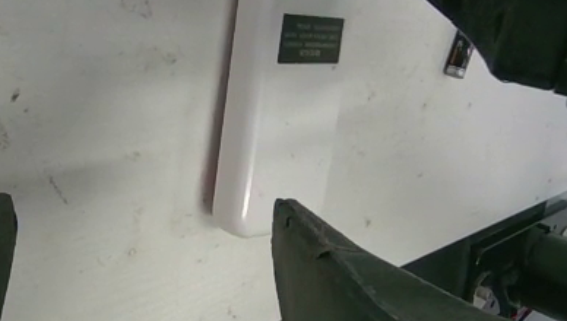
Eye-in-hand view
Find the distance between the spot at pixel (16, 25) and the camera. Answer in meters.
roughly 0.160 meters
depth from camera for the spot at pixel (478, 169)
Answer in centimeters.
roughly 43.9 centimeters
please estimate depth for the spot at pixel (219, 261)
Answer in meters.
roughly 0.259 meters
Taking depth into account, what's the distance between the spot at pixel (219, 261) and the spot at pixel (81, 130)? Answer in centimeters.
roughly 9.5 centimeters
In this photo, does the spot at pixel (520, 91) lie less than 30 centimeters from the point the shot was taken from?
no
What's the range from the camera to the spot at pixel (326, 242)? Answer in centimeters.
roughly 11.2 centimeters
